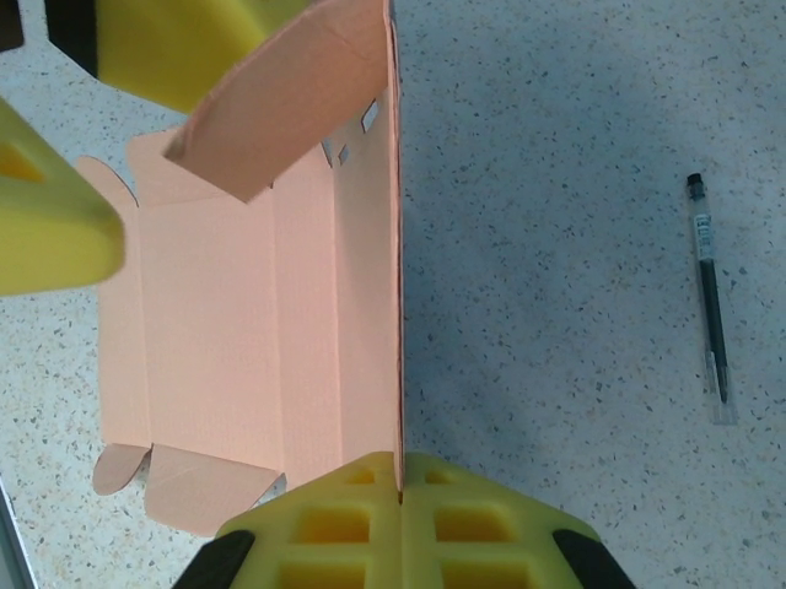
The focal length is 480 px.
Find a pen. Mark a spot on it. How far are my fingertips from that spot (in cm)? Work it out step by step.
Where the fingertips would meet: pixel (401, 477), depth ~ 9.3 cm
Pen: pixel (703, 221), depth ~ 27.2 cm
Forward = object depth - fingertip depth = 27.2 - 9.3 = 17.9 cm
Right of the fingertips ~ 17.4 cm
Down from the fingertips ~ -7.9 cm
Distance = sqrt(forward**2 + right**2 + down**2) = sqrt(17.9**2 + 17.4**2 + (-7.9)**2) = 26.2 cm
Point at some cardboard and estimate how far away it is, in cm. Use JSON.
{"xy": [249, 344], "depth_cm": 25.9}
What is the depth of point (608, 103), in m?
0.30
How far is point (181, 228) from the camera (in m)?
0.26
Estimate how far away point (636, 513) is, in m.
0.25
